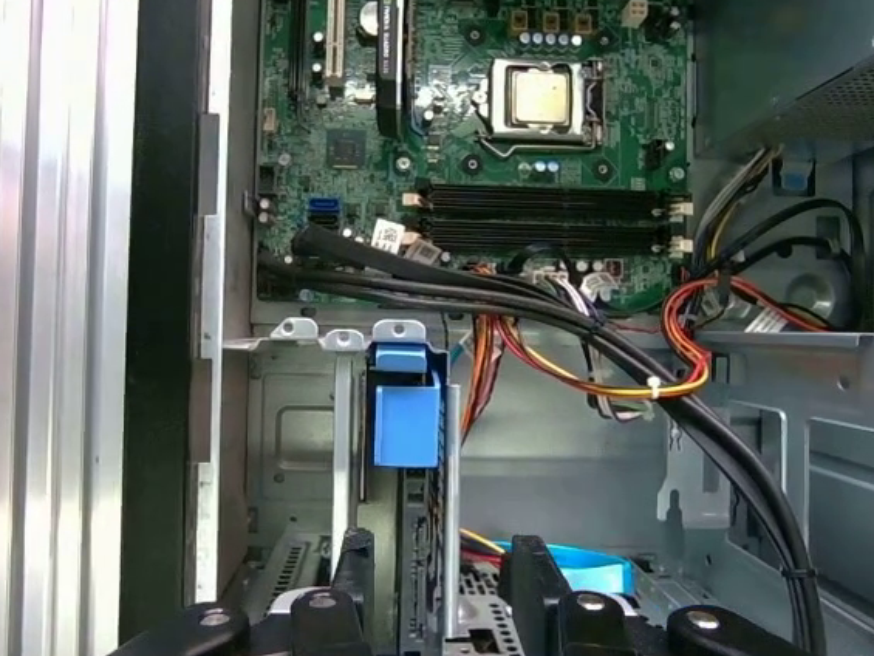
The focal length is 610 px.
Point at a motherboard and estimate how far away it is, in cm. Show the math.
Pixel: (475, 95)
Edge pixels: (259, 119), (686, 124)
Size in pixels = √((686 − 259)² + (124 − 119)²) = 427 px
Actual size ≈ 24.4 cm
Depth = focal length × actual size / size in pixels = 610 × 24.4 / 427 = 34.9 cm
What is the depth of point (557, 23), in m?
0.345
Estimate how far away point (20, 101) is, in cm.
35.0
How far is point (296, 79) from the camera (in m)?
0.335
